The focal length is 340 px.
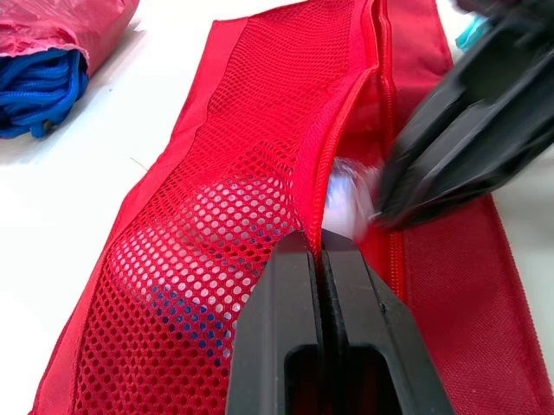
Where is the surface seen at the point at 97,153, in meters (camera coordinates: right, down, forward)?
(-0.132, -0.041, 0.245)

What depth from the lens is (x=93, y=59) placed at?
1.087 feet

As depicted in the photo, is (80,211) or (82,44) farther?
(82,44)

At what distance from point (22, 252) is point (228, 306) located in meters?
0.168

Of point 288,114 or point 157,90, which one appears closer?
point 288,114

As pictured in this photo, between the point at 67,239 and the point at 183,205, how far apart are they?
0.101 meters

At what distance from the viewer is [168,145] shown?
0.208 meters

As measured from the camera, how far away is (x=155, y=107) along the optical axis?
25.7 centimetres

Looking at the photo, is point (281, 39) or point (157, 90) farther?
point (157, 90)

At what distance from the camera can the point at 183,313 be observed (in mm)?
110

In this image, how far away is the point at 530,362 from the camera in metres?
0.109

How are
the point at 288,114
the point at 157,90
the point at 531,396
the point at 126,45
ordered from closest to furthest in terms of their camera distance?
the point at 531,396 < the point at 288,114 < the point at 157,90 < the point at 126,45

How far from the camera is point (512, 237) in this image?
136 mm

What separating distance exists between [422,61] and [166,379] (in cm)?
20.6

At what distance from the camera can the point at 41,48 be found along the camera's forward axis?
0.882 feet

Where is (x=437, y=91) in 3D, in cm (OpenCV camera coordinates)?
(5.7, -4.2, 12.0)

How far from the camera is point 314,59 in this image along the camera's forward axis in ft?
0.621

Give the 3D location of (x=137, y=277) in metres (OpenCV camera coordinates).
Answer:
(-0.051, 0.024, 0.121)

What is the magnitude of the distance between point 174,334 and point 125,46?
0.373m

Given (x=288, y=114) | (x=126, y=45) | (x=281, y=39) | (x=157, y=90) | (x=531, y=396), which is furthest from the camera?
(x=126, y=45)

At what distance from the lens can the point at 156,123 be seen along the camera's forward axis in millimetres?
241

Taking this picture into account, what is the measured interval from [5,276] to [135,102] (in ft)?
0.516

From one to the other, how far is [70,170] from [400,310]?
25.5cm
